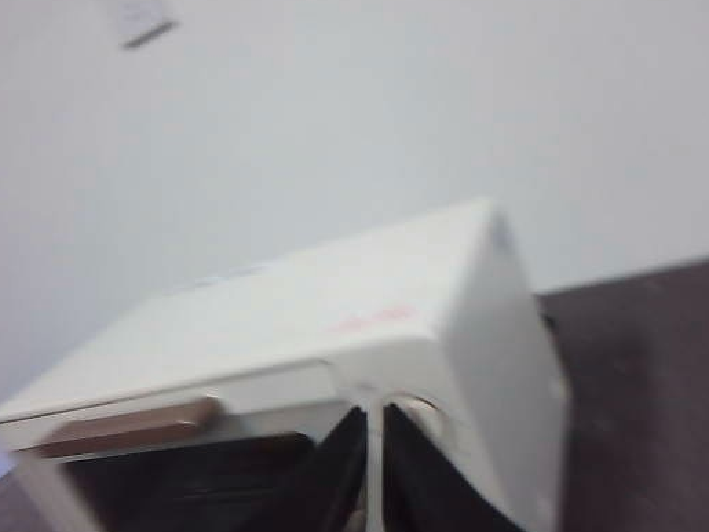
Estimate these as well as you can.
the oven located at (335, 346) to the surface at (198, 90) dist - 57.0 centimeters.
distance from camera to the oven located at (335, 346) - 31.7 centimeters.
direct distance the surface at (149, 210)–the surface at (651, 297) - 65.7 centimeters.
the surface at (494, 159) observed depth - 71.3 centimeters.
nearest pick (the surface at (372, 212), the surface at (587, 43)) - The surface at (587, 43).
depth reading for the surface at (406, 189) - 76.4 centimeters.
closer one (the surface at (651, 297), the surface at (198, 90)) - The surface at (651, 297).
